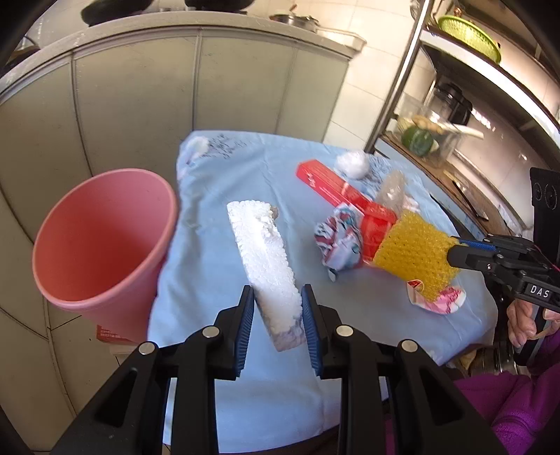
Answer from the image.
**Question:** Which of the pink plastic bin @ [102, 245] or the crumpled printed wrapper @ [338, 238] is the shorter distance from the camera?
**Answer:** the crumpled printed wrapper

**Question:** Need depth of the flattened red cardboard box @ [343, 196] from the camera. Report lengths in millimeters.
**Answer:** approx. 297 mm

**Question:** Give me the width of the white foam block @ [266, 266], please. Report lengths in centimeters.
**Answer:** approx. 2.6 cm

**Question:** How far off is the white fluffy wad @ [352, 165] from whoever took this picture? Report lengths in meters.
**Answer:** approx. 0.353 m

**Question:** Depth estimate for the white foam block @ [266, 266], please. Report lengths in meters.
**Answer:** approx. 0.127 m

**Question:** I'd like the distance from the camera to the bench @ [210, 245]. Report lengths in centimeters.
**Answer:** approx. 22.2 cm

